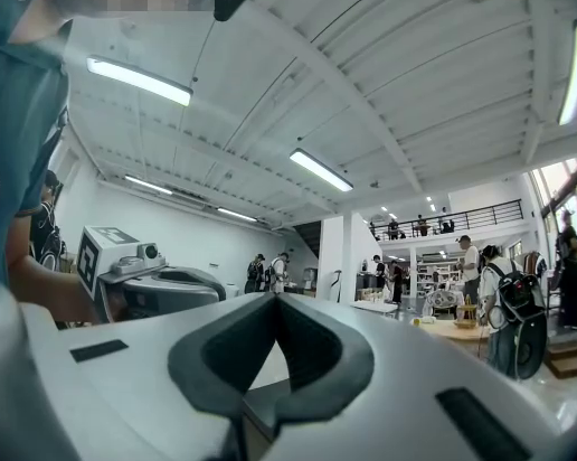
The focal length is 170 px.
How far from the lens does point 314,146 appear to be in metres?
2.111

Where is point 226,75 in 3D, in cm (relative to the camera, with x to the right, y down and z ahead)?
(-58.0, -145.4, 115.7)

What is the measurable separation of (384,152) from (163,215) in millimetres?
5237

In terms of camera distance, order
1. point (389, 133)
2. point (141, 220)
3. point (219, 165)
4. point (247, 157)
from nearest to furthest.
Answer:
point (389, 133), point (247, 157), point (219, 165), point (141, 220)

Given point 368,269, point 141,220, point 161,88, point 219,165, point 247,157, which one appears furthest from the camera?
point 368,269

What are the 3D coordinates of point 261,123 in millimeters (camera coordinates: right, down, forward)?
(-325, -1284, 1785)

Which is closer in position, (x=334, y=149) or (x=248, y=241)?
(x=334, y=149)

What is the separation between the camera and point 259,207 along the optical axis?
4.438 metres

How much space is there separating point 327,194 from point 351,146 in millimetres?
1570

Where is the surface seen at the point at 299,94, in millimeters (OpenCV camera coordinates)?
(118, -1325, 1356)

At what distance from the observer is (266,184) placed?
3364mm

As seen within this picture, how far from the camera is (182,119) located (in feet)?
5.552

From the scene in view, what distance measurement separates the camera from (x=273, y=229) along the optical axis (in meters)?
5.023

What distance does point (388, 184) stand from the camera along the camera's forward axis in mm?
2799

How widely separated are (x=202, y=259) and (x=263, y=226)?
6.653 ft

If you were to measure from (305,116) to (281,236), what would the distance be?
4208 mm

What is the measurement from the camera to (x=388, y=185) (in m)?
2.821

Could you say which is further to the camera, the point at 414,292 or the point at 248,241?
the point at 414,292

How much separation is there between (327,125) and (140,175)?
4125 millimetres

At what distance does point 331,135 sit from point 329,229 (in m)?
2.803

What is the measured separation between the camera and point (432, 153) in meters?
1.814

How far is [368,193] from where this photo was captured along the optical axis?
10.673 ft
